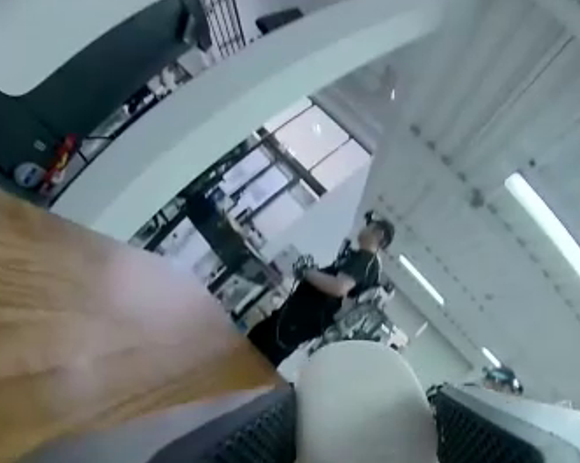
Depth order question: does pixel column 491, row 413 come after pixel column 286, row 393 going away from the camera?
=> No
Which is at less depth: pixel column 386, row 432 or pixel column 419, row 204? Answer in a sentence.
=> Pixel column 386, row 432 is nearer the lens.
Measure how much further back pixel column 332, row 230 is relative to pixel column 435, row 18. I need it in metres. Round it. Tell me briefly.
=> Close to 3.33 m.
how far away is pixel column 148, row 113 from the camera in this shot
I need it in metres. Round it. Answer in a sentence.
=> It's 1.03 m away.
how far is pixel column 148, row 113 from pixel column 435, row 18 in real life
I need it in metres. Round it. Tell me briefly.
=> Straight line: 1.59 m.
